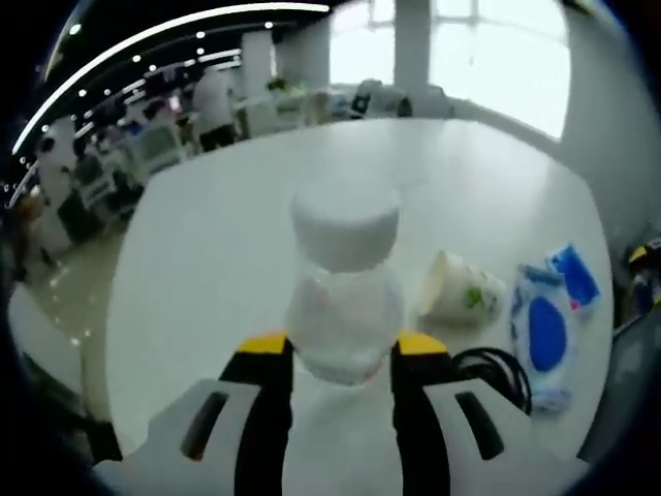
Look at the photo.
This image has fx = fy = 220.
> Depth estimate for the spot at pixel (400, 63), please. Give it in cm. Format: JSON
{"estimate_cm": 212}
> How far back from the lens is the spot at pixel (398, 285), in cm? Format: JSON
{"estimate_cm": 25}
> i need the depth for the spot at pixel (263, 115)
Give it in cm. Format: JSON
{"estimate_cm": 224}
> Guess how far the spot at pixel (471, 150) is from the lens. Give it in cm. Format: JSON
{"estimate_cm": 70}
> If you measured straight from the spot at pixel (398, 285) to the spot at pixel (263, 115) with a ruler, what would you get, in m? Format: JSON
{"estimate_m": 2.74}
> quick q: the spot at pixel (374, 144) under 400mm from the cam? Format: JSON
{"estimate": false}
